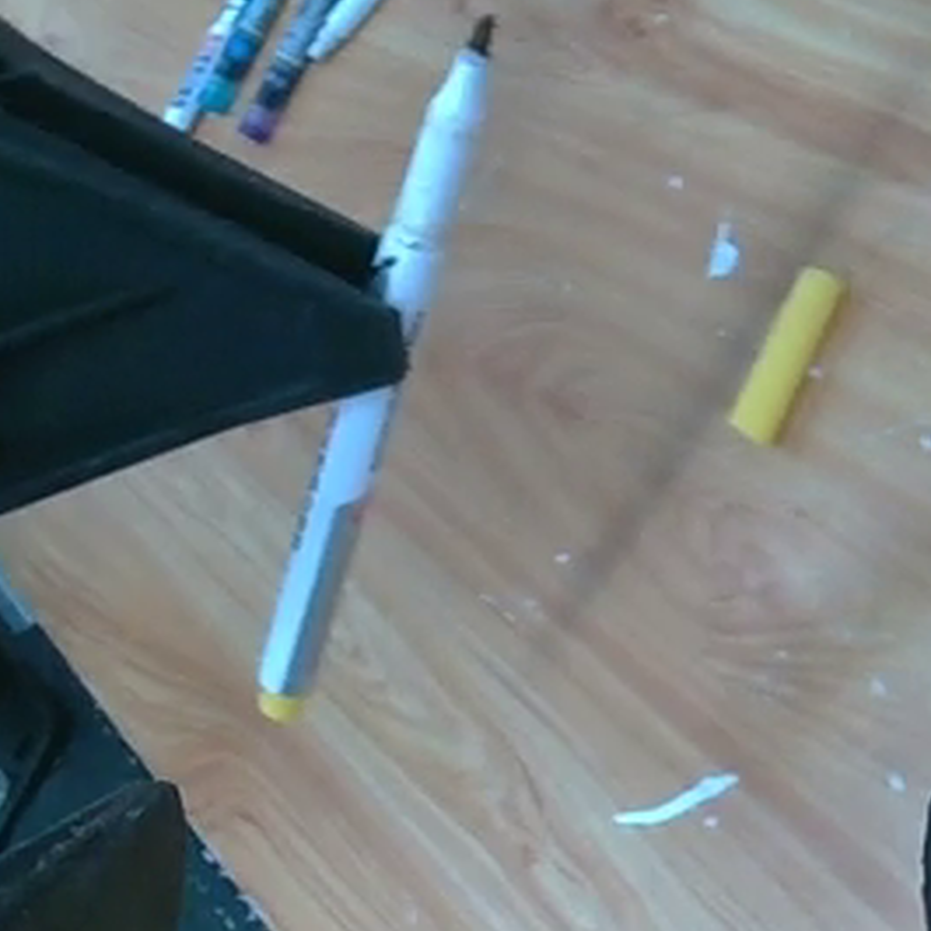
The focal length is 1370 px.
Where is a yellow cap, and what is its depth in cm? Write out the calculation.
Position in the image: (799, 327)
Edge pixels: (749, 435), (824, 273)
Size in pixels = √((824 − 749)² + (435 − 273)²) = 179 px
Real size ≈ 4.1 cm
Distance = focal length × real size ÷ size in pixels = 1370 × 4.1 ÷ 179 = 31.4 cm
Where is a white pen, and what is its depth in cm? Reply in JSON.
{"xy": [411, 250], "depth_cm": 20.4}
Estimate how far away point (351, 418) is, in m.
0.220
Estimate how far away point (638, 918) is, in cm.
32.1
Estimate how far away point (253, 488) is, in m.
0.435
